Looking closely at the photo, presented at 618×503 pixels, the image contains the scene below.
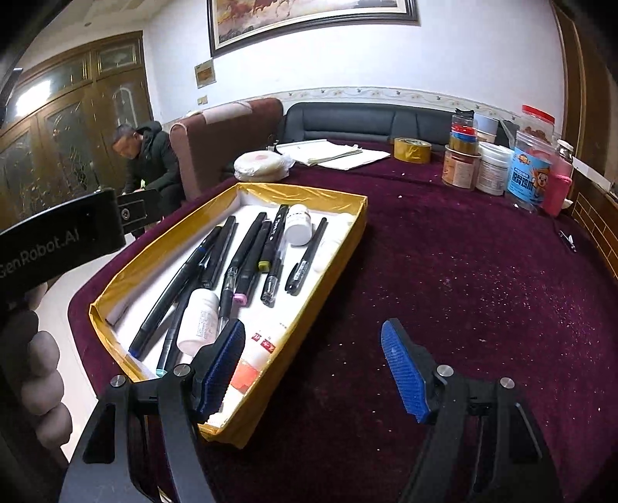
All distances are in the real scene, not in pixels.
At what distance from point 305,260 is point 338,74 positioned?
5.997 ft

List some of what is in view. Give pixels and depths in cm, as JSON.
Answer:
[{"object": "tape roll", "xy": [411, 149], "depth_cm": 53.2}, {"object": "gold-rimmed white tray", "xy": [347, 247], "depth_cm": 25.2}, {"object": "orange cap", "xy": [245, 377], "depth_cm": 16.2}]

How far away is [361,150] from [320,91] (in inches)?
54.25

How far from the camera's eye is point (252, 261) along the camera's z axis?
0.263 m

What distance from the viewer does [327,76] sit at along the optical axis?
142.9cm

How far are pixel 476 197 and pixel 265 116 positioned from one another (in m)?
1.655

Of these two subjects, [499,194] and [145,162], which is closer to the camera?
[499,194]

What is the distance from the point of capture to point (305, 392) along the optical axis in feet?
0.528

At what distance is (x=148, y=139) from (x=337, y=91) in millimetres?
1403

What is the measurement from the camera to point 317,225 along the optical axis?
1.072 ft

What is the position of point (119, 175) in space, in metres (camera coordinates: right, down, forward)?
(-2.297, -1.040, 2.018)

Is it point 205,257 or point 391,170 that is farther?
point 391,170

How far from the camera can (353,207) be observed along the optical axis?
12.51 inches

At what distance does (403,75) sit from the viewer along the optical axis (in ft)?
3.928

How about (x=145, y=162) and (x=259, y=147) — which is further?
(x=259, y=147)

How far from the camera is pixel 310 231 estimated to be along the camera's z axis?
290 millimetres

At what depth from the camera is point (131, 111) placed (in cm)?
189.5

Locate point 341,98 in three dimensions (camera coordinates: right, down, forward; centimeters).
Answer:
(24.1, -125.6, 150.5)
